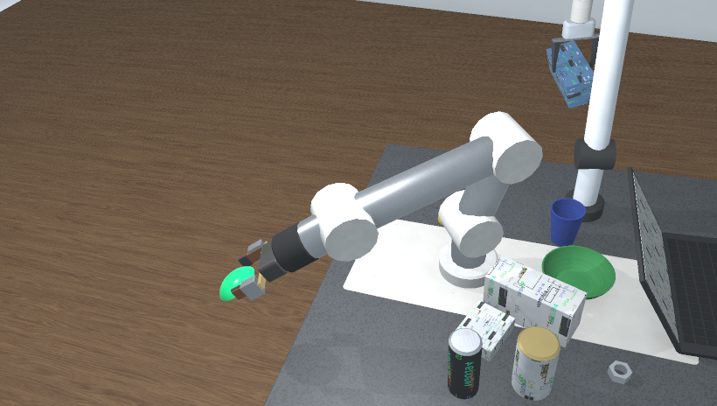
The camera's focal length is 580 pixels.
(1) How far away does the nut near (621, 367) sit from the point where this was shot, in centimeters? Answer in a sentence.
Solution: It's about 100.7 cm away.
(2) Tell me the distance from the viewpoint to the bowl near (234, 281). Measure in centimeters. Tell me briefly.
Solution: Maybe 102.4 cm.
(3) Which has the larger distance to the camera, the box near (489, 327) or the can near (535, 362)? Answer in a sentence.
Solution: The box is deeper.
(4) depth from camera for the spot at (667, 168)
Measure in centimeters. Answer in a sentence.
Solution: I'd say 263.2 cm.
